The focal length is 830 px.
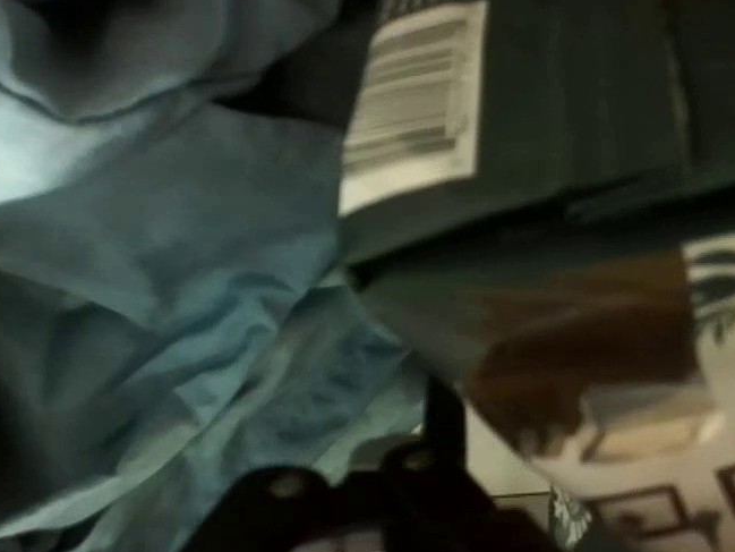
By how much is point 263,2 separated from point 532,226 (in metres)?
0.067

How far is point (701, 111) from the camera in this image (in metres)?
0.090

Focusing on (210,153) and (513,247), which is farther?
(210,153)

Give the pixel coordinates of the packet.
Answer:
[569, 82]

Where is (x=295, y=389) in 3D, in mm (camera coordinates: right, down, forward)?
(-17, 27, 197)

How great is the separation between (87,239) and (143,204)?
15mm

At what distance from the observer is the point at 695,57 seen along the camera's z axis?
9.4cm

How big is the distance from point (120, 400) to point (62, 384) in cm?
1.2

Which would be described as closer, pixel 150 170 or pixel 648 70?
pixel 648 70

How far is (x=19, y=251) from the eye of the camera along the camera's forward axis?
176 mm

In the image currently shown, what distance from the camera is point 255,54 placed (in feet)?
0.467

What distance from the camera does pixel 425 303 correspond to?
10.0cm

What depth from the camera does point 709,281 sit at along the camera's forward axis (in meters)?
0.089

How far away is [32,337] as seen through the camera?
188 mm

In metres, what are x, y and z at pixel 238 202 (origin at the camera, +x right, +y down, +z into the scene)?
(-0.025, -0.014, 0.168)

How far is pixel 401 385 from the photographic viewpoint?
197 millimetres

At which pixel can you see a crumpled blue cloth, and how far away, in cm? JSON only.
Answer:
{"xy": [70, 227], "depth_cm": 17.2}

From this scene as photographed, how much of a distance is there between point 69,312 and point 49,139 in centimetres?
7.2

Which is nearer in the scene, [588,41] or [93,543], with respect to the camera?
[588,41]
